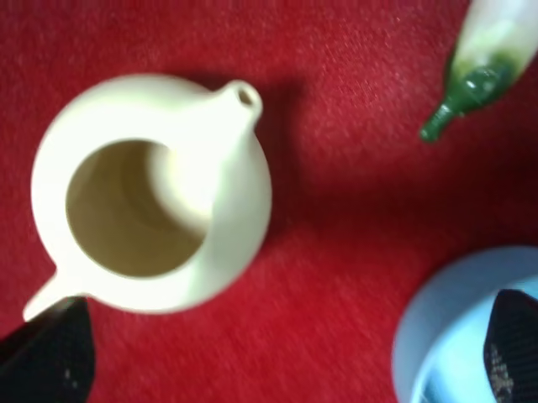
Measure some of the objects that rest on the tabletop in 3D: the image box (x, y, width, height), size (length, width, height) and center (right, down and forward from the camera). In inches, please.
white teapot: [24, 75, 248, 246]; [3.3, 3.3, 2.3]; [-1.7, -0.2, 8.0] in

